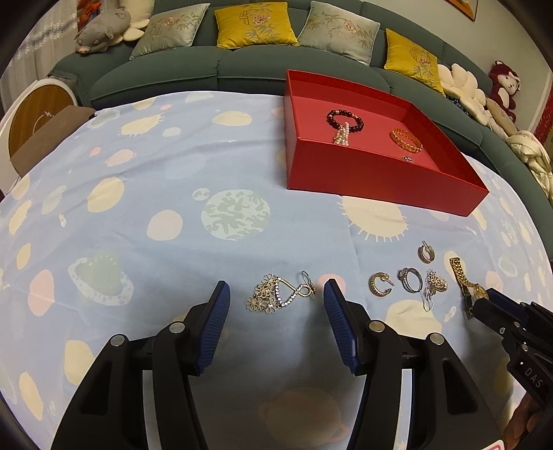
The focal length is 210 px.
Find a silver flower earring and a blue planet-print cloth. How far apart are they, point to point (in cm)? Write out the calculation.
Silver flower earring: at (277, 294), depth ≈ 12.5 cm
Blue planet-print cloth: at (138, 208), depth ≈ 15.0 cm
Offset in the image plane ≈ 12.8 cm
Depth offset = 15.0 - 12.5 = 2.5 cm
Straight-line distance = √(offset in the image plane² + depth offset²) = √(12.8² + 2.5²) = 13.0 cm
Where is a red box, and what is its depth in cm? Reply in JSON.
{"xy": [363, 173], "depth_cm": 15.6}
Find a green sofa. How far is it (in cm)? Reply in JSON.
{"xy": [242, 66], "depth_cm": 61.7}
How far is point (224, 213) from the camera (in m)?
0.156
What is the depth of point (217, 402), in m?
0.085
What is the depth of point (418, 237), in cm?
16.3
